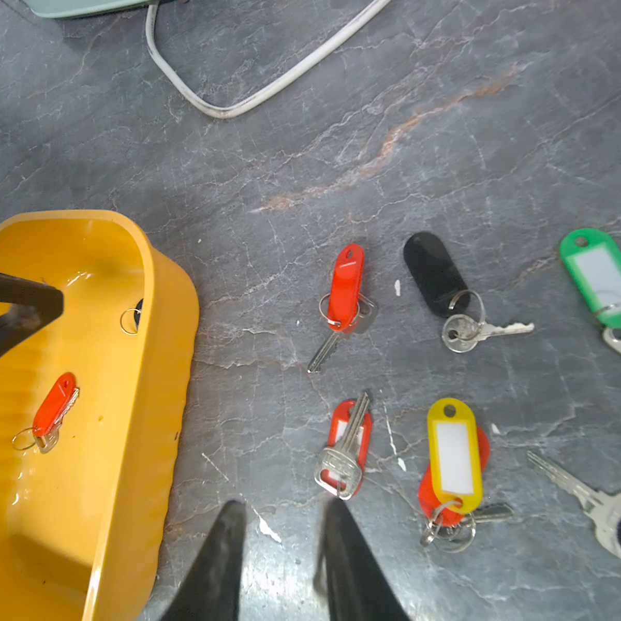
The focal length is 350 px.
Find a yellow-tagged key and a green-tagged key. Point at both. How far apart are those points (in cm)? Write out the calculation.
Yellow-tagged key: at (454, 449), depth ≈ 17.0 cm
Green-tagged key: at (616, 296), depth ≈ 16.1 cm
Gap in the image plane ≈ 10.0 cm
Depth gap = 17.0 − 16.1 = 0.9 cm
Straight-line distance = √(gap in the image plane² + depth gap²) = √(10.0² + 0.9²) = 10.0 cm
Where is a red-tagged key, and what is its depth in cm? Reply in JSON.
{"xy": [340, 419], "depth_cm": 19.7}
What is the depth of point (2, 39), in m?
0.415
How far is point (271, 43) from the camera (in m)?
0.269
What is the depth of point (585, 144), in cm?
18.2
